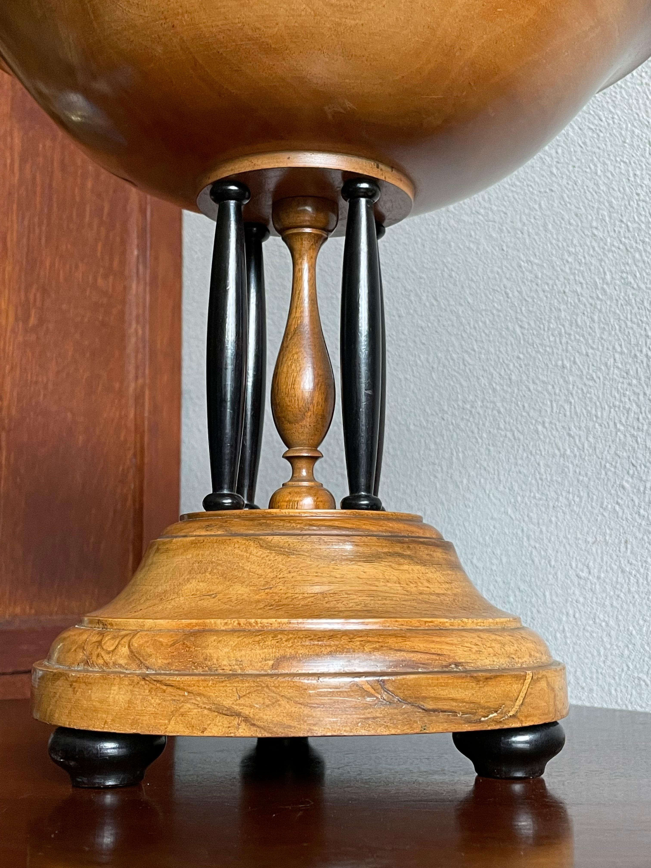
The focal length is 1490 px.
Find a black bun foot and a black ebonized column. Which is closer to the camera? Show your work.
Black bun foot: pixel (103, 756), depth ≈ 50.3 cm
Black ebonized column: pixel (361, 344), depth ≈ 56.2 cm
Depths: 50.3 < 56.2
Answer: black bun foot
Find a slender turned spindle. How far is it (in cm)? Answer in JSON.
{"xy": [227, 347], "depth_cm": 56.6}
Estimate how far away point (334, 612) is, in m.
0.51
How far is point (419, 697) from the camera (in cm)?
49.2
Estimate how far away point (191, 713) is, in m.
0.49
